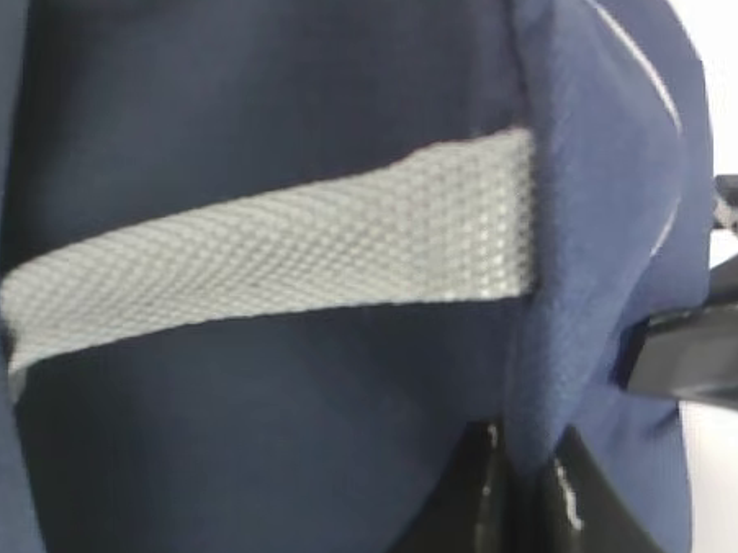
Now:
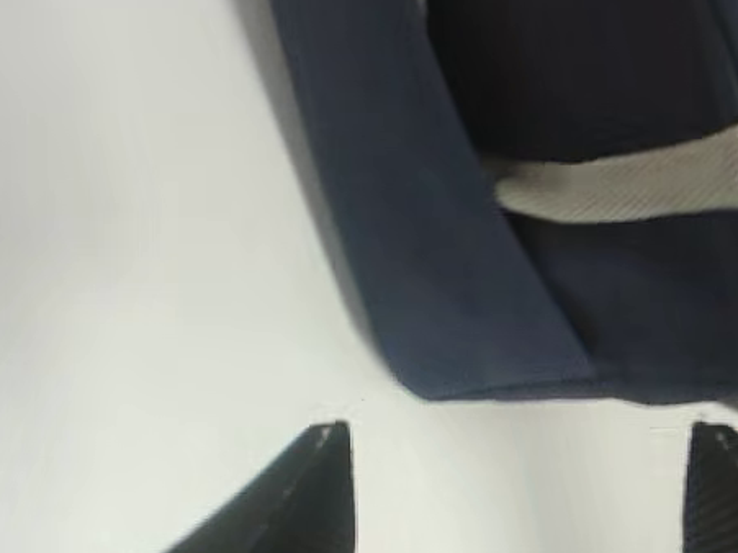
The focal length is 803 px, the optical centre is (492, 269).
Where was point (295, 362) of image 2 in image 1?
out of view
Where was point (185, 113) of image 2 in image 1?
out of view
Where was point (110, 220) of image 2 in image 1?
out of view
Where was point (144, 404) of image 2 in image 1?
out of view
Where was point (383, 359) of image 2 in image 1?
out of view
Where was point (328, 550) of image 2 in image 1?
on the gripper
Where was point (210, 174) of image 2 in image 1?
out of view
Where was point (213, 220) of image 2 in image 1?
out of view
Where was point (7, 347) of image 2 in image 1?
out of view
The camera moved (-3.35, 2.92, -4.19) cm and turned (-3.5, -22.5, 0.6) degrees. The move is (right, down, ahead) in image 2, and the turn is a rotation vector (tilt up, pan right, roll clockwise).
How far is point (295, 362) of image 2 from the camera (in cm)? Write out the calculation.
Same point in image 1: out of view, so can't triangulate
Depth by eye ≈ 31.1 cm
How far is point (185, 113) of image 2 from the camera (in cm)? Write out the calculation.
Same point in image 1: out of view, so can't triangulate
Depth by eye ≈ 29.6 cm
